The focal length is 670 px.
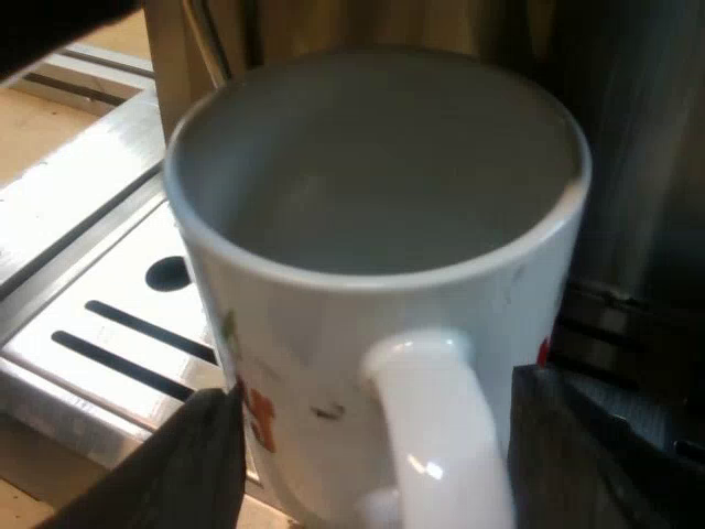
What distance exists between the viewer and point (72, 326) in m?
0.234

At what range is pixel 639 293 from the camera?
0.228 m

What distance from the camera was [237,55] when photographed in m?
0.235

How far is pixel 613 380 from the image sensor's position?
213mm

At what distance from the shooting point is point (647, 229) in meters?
0.208

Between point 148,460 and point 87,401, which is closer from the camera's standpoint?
point 148,460

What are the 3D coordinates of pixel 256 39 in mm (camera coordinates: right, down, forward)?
(-35, -79, 226)

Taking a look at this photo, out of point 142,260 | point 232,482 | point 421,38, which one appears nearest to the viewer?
point 232,482

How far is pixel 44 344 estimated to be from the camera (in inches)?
8.99

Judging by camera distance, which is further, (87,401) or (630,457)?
(87,401)

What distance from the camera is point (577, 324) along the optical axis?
0.229m

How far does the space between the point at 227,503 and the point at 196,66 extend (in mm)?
187

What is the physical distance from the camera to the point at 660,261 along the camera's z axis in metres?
0.214

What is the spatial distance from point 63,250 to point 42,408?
78 millimetres

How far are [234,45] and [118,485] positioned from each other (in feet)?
0.605

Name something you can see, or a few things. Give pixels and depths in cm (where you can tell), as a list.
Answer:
- mug [375,198]
- drip tray [99,320]: 23.6 cm

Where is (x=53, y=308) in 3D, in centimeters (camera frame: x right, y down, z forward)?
(-11.0, 1.1, 24.1)
